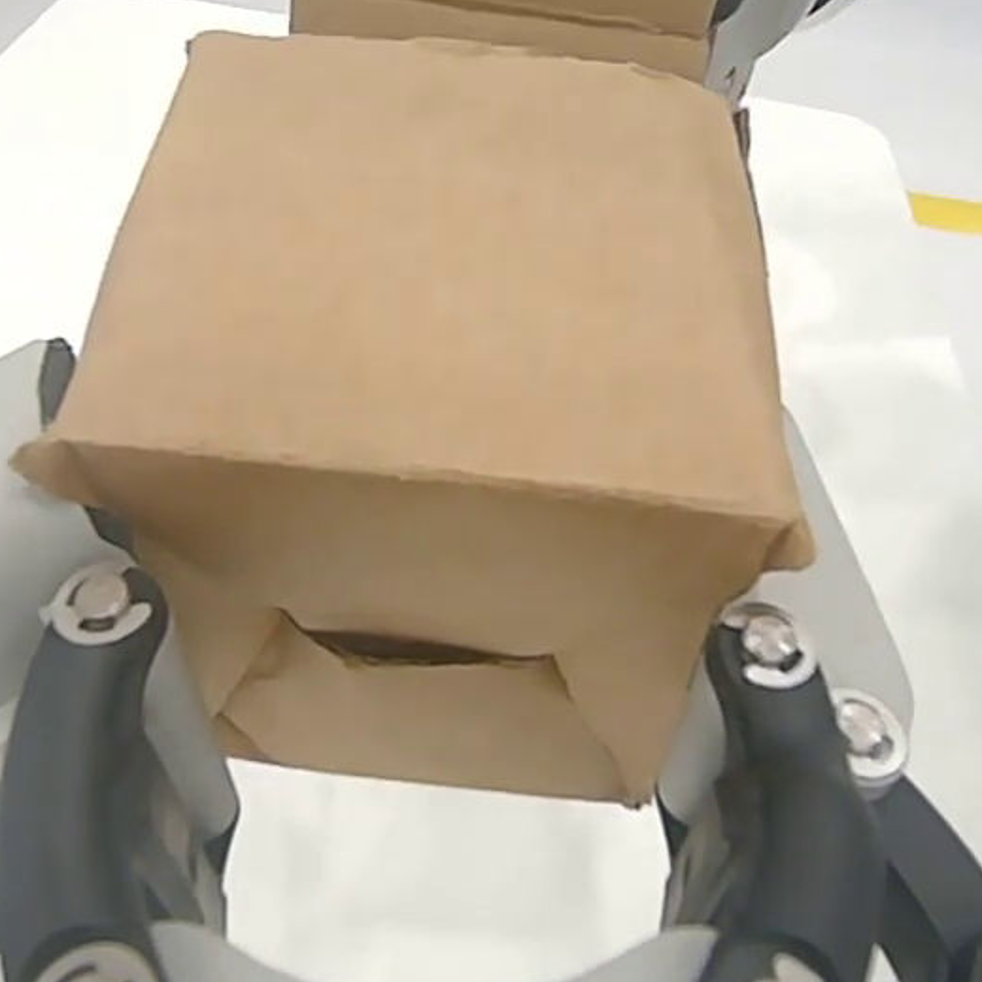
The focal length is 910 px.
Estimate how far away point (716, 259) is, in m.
0.104
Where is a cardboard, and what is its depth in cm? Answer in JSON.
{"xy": [427, 408], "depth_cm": 9.0}
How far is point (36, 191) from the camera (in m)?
0.495
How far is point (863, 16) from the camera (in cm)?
212.3
